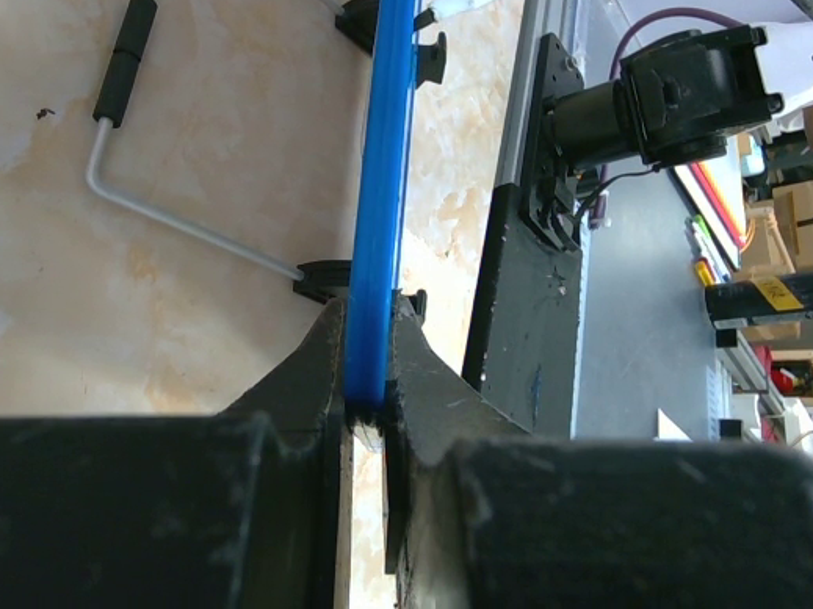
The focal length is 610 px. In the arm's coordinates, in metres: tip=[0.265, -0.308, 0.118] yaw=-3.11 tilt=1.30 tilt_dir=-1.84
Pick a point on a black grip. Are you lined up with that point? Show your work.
Black grip: pixel (129, 49)
Going straight down, the gripper lands at: (160, 347)
Gap right in the image ~ -0.029 m
Gap up in the image ~ 0.105 m
Image right, in the arm's axes = (cos(yaw), sin(yaw)) = (cos(-3.11), sin(-3.11)) = (-1.000, -0.032)
Image up, in the arm's axes = (-sin(yaw), cos(yaw)) = (0.032, -1.000)
Move = gap right * image right + gap up * image up = -0.029 * (-1.000, -0.032) + 0.105 * (0.032, -1.000) = (0.032, -0.104) m
New position = tip + move = (0.265, -0.308) + (0.032, -0.104) = (0.297, -0.412) m
Length of the move = sqrt(0.032**2 + (-0.104)**2) = 0.109 m
Lined up (within 0.02 m)? 0.109 >= 0.02, so no
